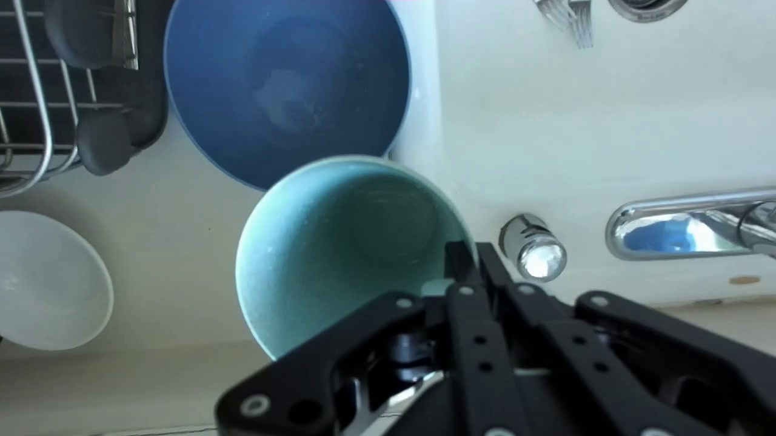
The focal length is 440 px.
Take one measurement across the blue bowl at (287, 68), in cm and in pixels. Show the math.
Actual span ≈ 16.6 cm
Edge pixels: (170, 94), (408, 94)
Span in pixels = 408 - 170 = 238 px
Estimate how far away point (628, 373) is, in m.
0.087
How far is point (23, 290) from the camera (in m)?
0.416
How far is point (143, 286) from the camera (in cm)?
43.2
